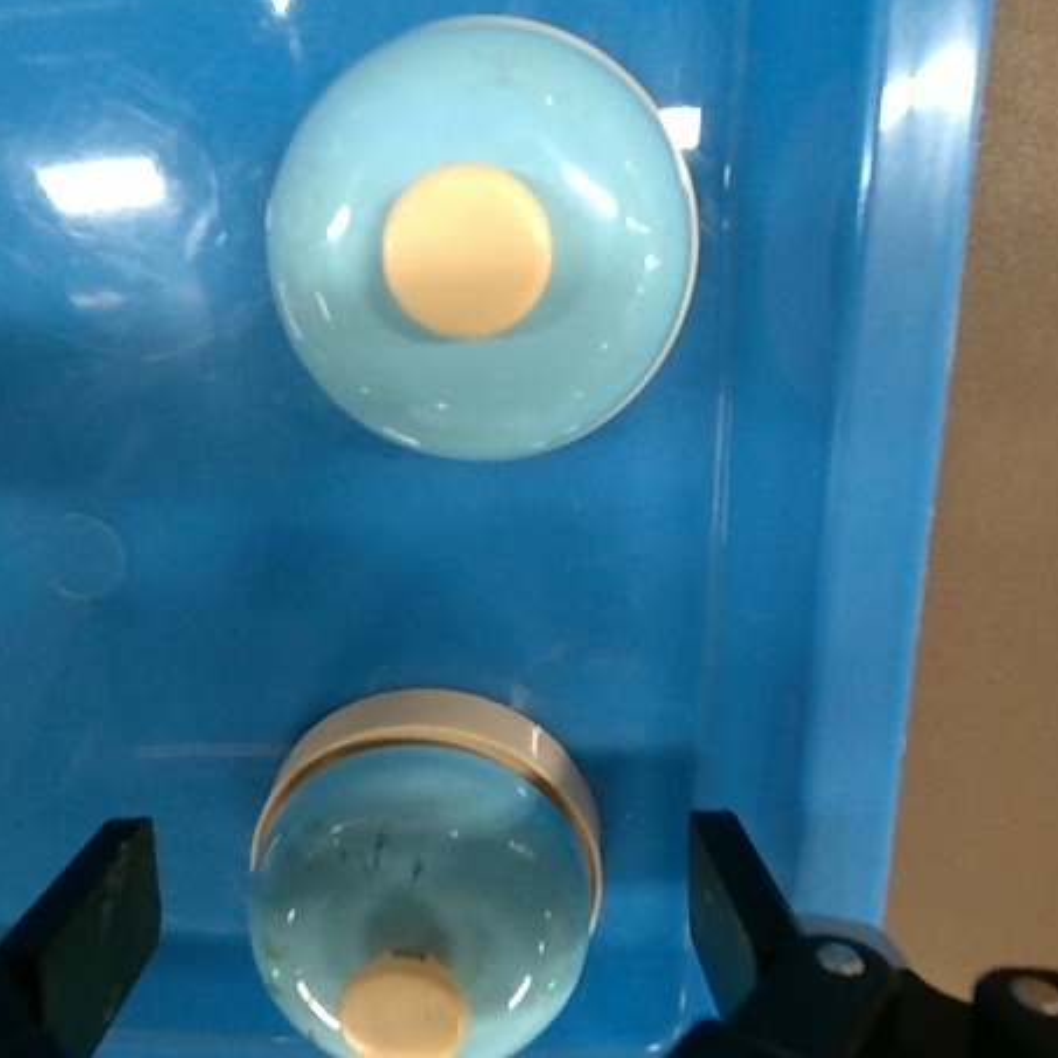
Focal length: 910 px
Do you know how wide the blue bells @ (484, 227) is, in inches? 2.2 inches
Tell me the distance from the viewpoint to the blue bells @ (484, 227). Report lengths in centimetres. 10.4 centimetres
